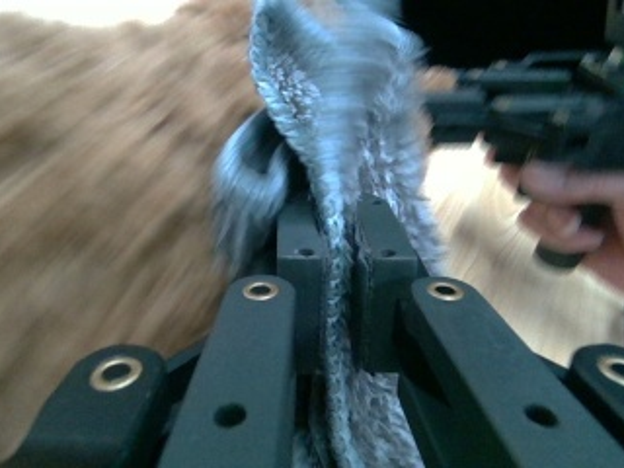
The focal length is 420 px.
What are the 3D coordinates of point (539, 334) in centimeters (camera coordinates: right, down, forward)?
(13.8, 6.1, 26.0)

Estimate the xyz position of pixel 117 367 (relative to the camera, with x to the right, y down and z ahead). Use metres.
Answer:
(-0.028, 0.019, 0.060)

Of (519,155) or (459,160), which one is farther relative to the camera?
(459,160)

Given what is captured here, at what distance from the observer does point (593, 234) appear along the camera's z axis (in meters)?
0.22

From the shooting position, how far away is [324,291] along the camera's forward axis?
0.282 ft

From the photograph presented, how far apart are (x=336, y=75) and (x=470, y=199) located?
0.24 m

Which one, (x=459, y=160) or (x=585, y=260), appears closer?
(x=585, y=260)

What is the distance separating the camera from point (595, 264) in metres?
0.23

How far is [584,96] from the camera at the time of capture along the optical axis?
0.611ft

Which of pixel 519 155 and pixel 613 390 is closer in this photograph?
pixel 613 390

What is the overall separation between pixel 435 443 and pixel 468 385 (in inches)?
0.69

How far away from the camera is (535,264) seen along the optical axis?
0.30 meters

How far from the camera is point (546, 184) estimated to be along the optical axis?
0.18 meters

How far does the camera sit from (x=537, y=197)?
0.20 metres

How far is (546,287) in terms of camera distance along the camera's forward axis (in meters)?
0.29

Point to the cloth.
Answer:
[338,147]

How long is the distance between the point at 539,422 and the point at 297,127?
77 mm

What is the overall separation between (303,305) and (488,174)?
31.9cm
